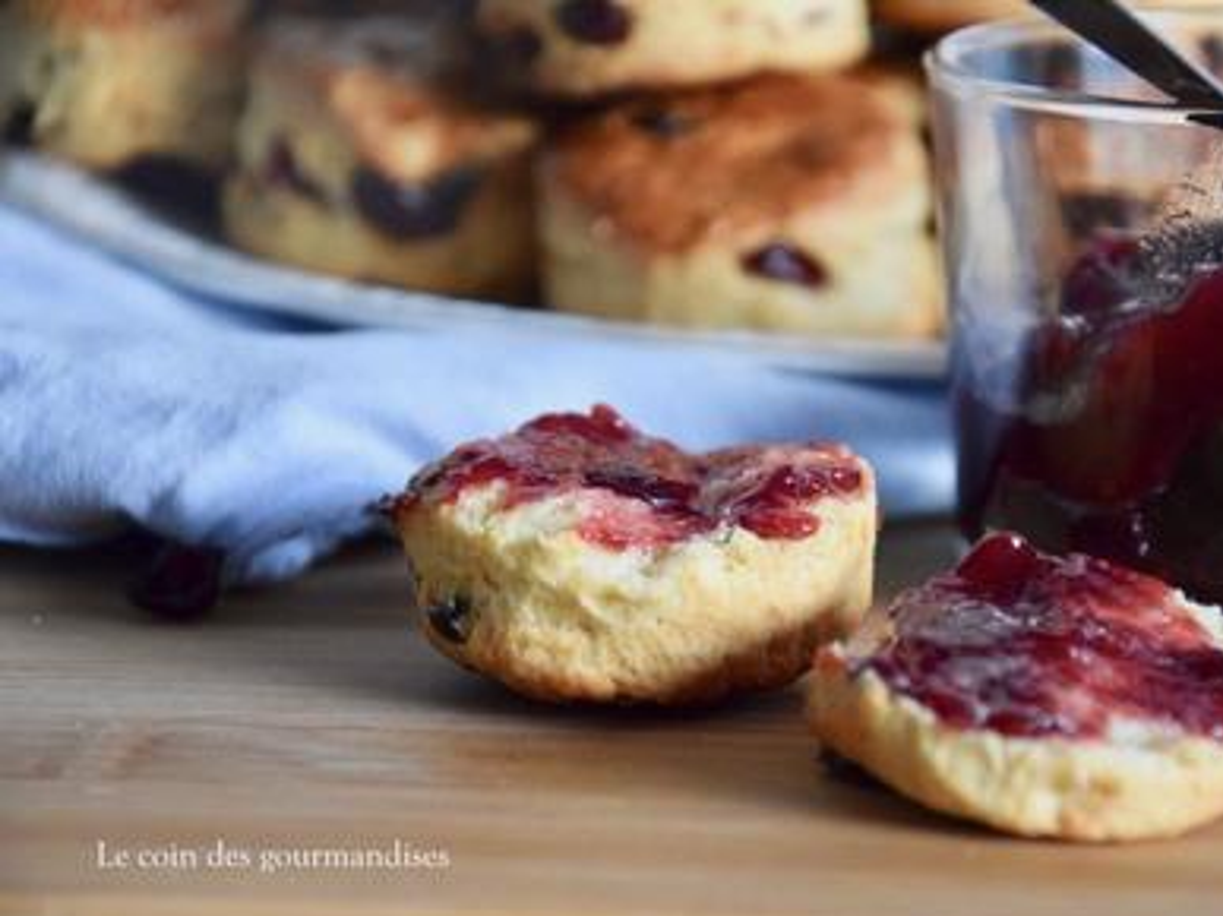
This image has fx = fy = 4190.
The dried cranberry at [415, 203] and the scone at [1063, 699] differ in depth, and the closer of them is the scone.
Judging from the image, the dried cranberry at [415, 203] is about two centimetres long.
